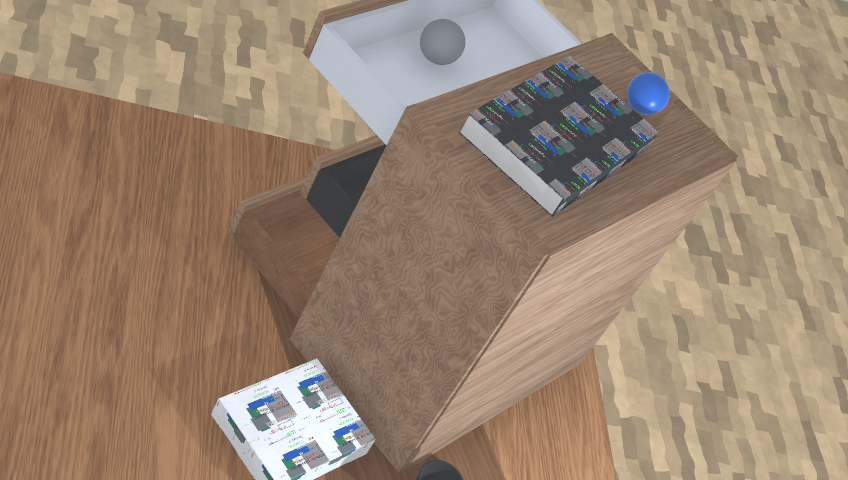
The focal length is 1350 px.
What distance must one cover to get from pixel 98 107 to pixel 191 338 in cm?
45.6

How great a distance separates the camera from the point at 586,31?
4.425 meters

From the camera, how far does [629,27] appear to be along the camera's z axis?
4536 millimetres

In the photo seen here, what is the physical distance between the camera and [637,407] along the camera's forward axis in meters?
3.407

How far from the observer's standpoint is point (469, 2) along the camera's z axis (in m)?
1.961

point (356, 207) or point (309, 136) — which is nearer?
point (356, 207)

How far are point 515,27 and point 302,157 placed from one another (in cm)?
45.0

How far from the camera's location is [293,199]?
206.8 cm

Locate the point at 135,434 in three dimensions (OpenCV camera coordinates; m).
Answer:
(-0.381, 0.257, 1.786)

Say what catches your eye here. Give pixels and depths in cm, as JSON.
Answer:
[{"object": "box", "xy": [293, 425], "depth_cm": 183.7}, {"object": "book", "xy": [558, 134], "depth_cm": 167.2}]

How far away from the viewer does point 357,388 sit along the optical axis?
1.906 m

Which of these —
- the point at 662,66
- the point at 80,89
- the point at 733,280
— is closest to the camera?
the point at 80,89

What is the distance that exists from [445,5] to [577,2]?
8.805 feet

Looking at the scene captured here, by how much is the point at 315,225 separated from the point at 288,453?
445mm

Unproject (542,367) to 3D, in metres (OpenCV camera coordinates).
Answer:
(0.175, 0.189, 2.001)

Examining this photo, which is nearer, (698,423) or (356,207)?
(356,207)

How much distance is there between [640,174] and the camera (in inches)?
68.41

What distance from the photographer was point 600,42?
1.900m
